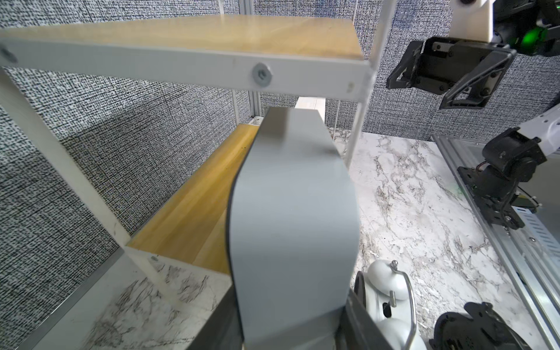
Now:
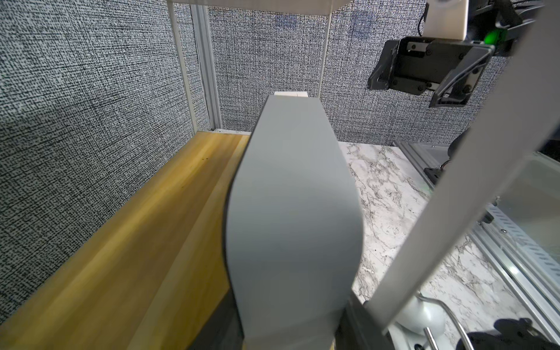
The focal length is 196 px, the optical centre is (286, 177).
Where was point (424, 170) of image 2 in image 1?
[458, 168]
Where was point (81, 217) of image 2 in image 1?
[156, 183]
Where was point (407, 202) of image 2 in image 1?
[429, 199]
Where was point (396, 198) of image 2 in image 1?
[418, 194]
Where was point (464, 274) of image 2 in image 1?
[471, 272]
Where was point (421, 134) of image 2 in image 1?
[464, 130]
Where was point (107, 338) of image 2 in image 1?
[185, 251]
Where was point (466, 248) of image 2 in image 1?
[482, 249]
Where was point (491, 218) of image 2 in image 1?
[521, 225]
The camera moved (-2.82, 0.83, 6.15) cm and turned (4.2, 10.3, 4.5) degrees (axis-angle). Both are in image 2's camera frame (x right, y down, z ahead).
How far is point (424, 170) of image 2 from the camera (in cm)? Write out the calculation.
Match in image 1: (458, 168)
Lens distortion: small
Without the rotation = (458, 168) rotated by (-4.2, -10.3, -4.5) degrees = (403, 172)
Shift in x = 403 - 424 = -21 px
Pixels from centre = 403 - 286 = 117 px
Depth = (focal length * move right - pixels from centre * move ahead) / shift = (196 * (-2.82) - 117 * 6.15) / (-21) = (-552.72 - 719.55) / (-21) = -1272.27 / (-21) = 60.6 cm
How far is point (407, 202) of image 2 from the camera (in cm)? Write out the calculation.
Match in image 1: (429, 199)
Lens distortion: small
Without the rotation = (429, 199) rotated by (-4.2, -10.3, -4.5) degrees = (383, 202)
Shift in x = 383 - 407 = -24 px
Pixels from centre = 383 - 286 = 97 px
Depth = (focal length * move right - pixels from centre * move ahead) / shift = (196 * (-2.82) - 97 * 6.15) / (-24) = (-552.72 - 596.55) / (-24) = -1149.27 / (-24) = 47.9 cm
